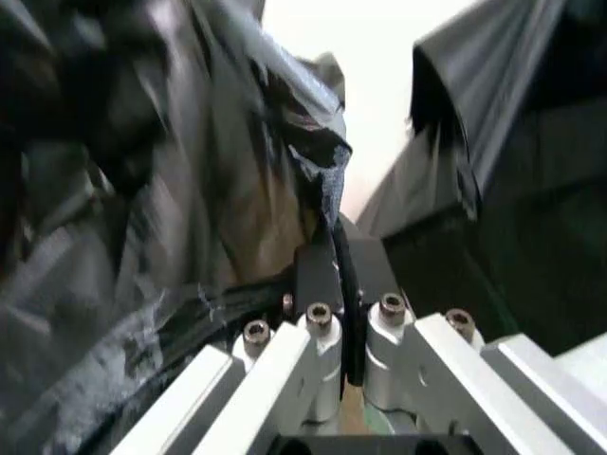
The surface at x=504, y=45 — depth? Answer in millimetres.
185 mm
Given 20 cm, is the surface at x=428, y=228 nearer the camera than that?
No
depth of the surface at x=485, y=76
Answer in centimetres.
18.8 cm
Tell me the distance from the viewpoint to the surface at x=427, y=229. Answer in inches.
10.5 in
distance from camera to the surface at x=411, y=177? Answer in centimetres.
30.8 cm
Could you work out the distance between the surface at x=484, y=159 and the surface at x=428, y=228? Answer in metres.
0.070 m
